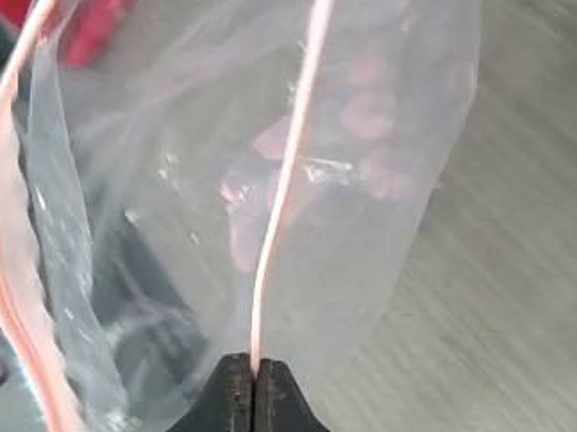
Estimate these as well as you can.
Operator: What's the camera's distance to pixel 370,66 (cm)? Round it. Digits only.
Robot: 41
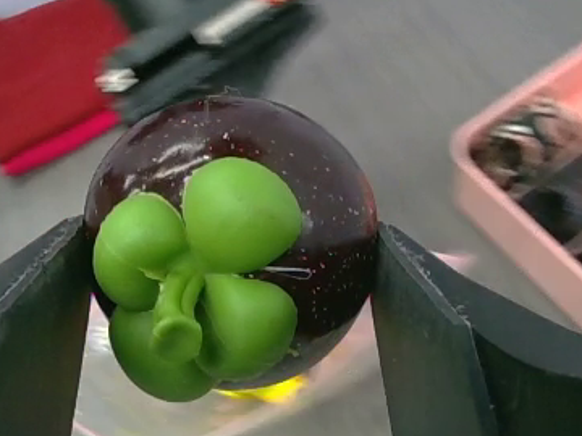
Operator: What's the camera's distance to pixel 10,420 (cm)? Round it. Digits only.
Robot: 9
